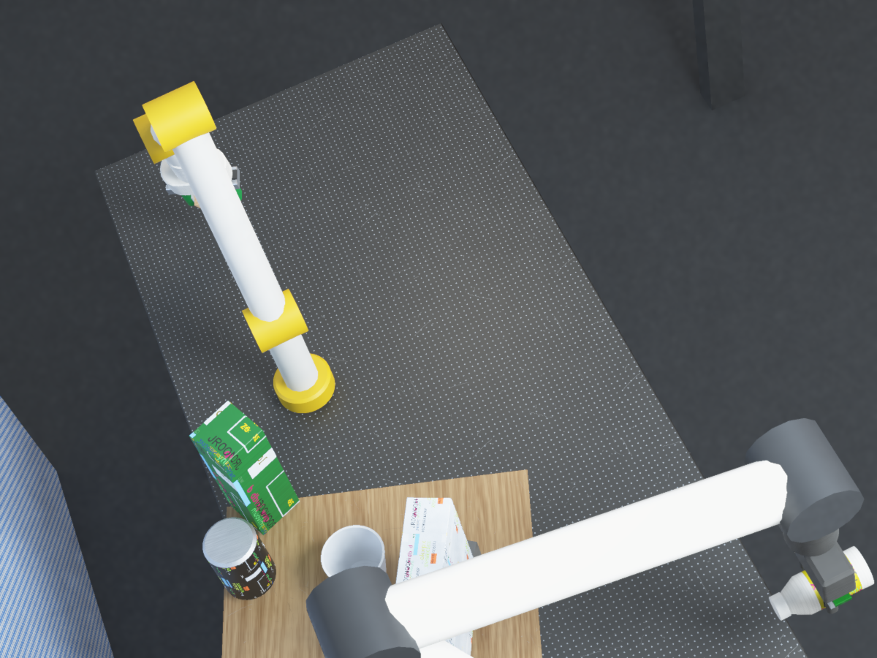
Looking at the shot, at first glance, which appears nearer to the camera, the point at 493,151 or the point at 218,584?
the point at 493,151

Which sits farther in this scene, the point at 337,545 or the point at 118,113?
the point at 118,113

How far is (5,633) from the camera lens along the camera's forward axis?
248.6cm

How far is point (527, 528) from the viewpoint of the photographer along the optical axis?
2.357 m

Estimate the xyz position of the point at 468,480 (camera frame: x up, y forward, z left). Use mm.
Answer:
(-210, 2414, -41)

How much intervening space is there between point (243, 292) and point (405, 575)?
47.4 cm

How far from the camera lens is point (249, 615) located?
2.361m

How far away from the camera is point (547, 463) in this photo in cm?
240.7

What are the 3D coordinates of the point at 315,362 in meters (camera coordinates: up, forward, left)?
(-0.048, 2.529, 0.179)

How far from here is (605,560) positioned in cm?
171.2

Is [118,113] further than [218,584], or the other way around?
[118,113]

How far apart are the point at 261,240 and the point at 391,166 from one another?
0.238 meters

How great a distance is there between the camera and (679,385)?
330.6 centimetres

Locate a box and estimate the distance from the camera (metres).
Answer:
[245, 467], 2.299 metres

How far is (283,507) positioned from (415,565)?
14.22 inches

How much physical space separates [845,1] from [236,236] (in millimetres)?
1967

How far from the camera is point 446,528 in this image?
2.136 metres

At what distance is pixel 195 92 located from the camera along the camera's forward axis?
214.0cm
